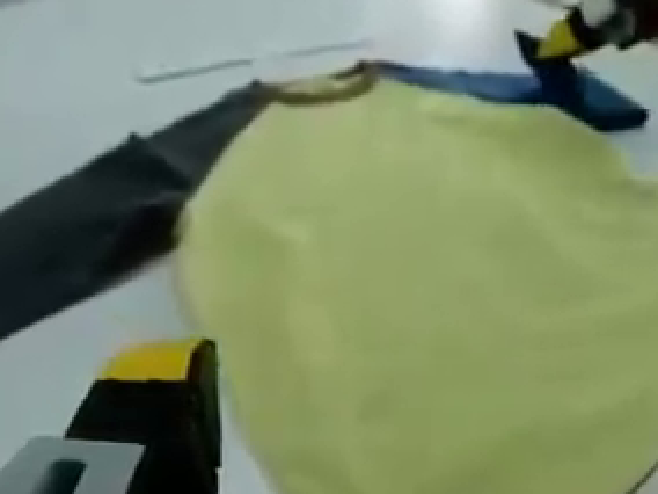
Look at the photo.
<question>Is point (649, 444) nearer than 30 cm to the camera or not? (Y/N)</question>
<answer>Y</answer>
<question>Which lies at a shorter distance from the camera: point (568, 84) or the long-sleeved shirt near (469, 335)?</question>
<answer>The long-sleeved shirt near (469, 335) is nearer the lens.</answer>
<question>In this picture, how far from the camera is point (66, 184)?</question>
<answer>Its depth is about 34.0 cm.</answer>
<question>Depth estimate for point (110, 293), please.</question>
<answer>It's 26.4 cm away.</answer>
<question>i need the depth for point (464, 430)</question>
<answer>Somewhere near 19.8 cm.</answer>
<question>the depth at point (371, 286)?</question>
<answer>Around 26.4 cm.</answer>
